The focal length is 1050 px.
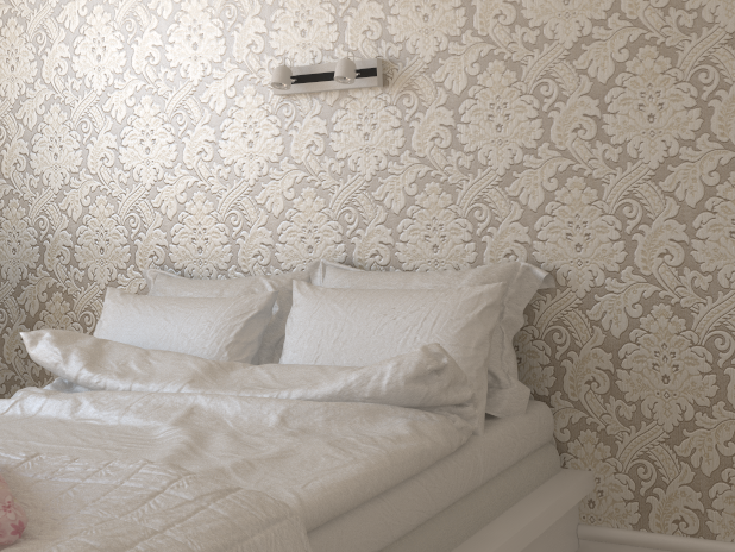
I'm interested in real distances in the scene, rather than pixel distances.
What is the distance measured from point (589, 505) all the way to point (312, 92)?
1220mm

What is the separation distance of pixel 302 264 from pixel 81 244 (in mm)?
802

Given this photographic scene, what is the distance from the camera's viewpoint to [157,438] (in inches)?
81.7

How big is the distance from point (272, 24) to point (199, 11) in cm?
26

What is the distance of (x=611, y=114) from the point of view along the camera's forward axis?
2.35 metres

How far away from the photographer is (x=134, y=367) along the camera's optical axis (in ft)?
8.10

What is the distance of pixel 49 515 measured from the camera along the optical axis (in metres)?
1.50

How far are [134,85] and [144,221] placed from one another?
40 centimetres

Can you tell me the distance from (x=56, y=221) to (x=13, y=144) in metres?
0.31

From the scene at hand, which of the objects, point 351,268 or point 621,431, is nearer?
point 621,431

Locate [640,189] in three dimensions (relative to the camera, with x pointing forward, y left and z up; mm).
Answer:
(2337, -614, 191)

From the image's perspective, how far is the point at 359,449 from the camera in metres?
1.88

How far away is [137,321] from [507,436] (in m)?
0.99

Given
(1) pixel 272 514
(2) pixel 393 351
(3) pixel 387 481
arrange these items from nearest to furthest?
1. (1) pixel 272 514
2. (3) pixel 387 481
3. (2) pixel 393 351

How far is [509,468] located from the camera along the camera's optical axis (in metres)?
2.29

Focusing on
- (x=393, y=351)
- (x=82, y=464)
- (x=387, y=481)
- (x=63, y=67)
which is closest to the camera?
(x=82, y=464)

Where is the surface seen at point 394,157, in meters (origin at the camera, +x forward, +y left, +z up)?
(2.65, -0.07, 0.30)

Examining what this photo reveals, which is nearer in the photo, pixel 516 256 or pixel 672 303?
pixel 672 303

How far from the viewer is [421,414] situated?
206 cm

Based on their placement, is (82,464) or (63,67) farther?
(63,67)

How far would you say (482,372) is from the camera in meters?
2.24

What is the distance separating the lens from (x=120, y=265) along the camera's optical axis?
3150 millimetres

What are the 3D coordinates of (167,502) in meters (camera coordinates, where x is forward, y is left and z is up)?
(1.48, 0.27, -0.30)
